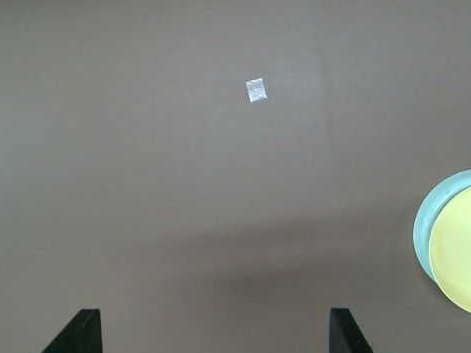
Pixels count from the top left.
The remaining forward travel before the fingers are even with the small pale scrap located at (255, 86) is 39 centimeters.
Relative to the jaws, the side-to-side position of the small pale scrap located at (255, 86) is 3 centimeters right.
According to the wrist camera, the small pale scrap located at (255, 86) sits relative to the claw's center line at 15 centimeters up.
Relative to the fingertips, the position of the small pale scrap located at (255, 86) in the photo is higher.
